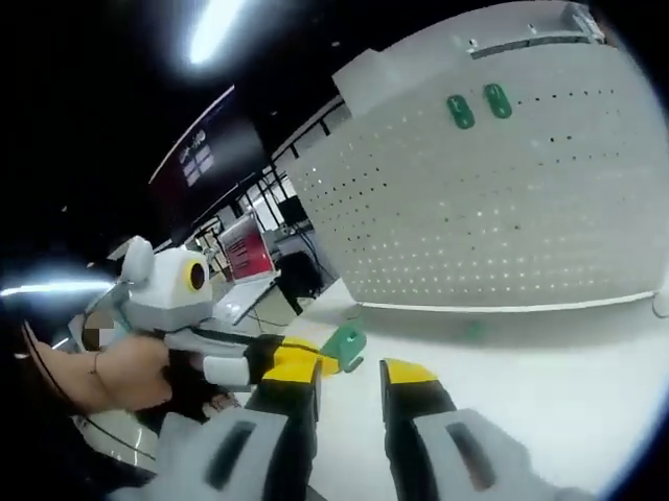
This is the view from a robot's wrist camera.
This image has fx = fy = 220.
As far as I can tell, the spot at pixel (x=225, y=275) is 4.311 metres from the camera.
Checking the green hook at (x=346, y=347) against the mounting plate at (x=502, y=209), the farther from the camera turns out to be the mounting plate.
Ranking the spot at pixel (x=213, y=175) and the spot at pixel (x=243, y=248) by depth, the farther comes out as the spot at pixel (x=243, y=248).
From the camera's viewpoint, the closer of the spot at pixel (x=488, y=373) and the spot at pixel (x=439, y=271) is the spot at pixel (x=488, y=373).
Of the spot at pixel (x=491, y=109) and the spot at pixel (x=287, y=228), the lower depth value goes to the spot at pixel (x=491, y=109).
